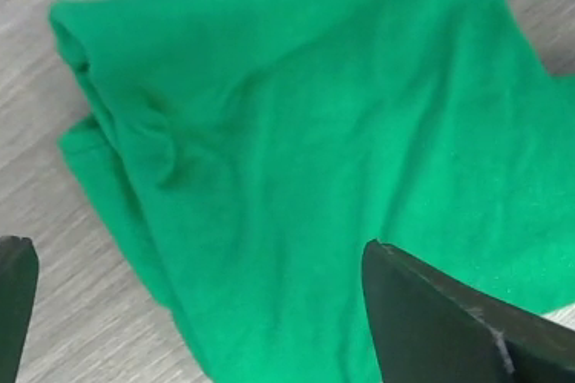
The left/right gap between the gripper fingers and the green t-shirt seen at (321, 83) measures 47 millimetres right.
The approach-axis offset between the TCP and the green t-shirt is 99 millimetres.
